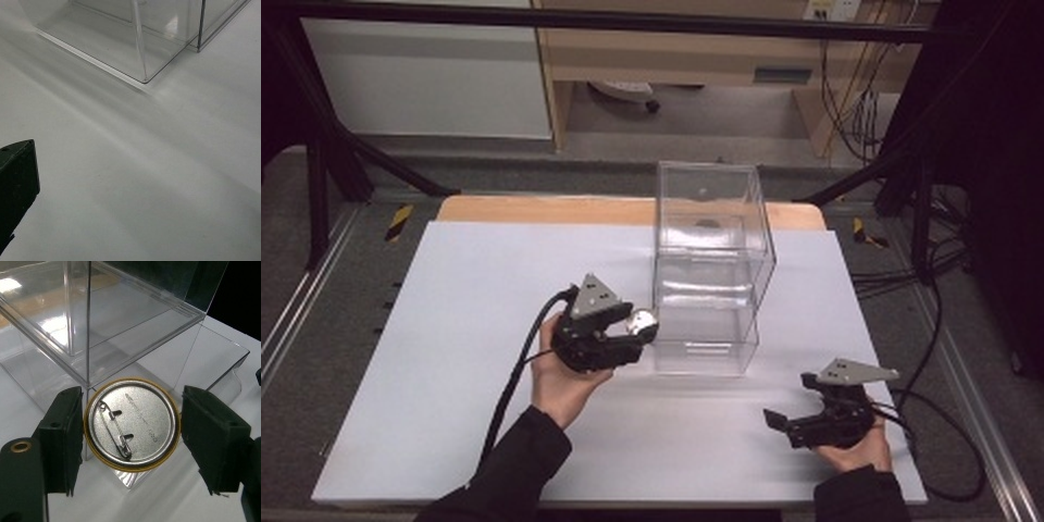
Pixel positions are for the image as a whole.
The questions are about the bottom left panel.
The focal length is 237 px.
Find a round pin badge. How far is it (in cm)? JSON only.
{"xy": [133, 423], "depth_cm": 9.1}
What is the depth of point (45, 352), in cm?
18.3
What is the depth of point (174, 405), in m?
0.093
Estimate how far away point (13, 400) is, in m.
0.285
